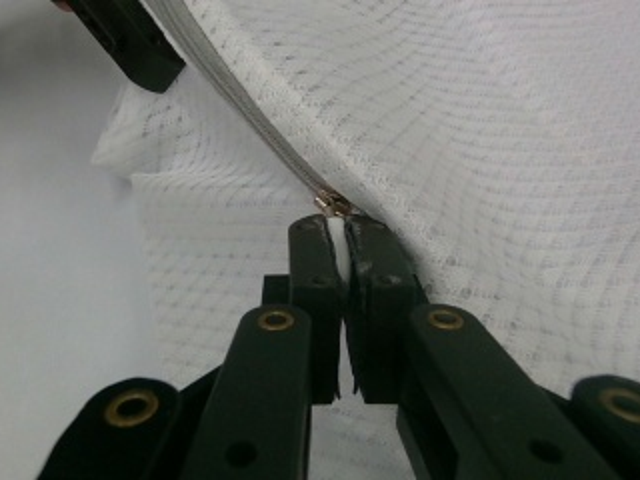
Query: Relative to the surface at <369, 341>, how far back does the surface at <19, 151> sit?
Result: 5.7 in
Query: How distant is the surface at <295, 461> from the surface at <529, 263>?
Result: 4.3 in
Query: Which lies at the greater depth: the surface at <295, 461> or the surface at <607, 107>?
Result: the surface at <607, 107>
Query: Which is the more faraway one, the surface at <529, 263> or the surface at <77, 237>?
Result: the surface at <77, 237>
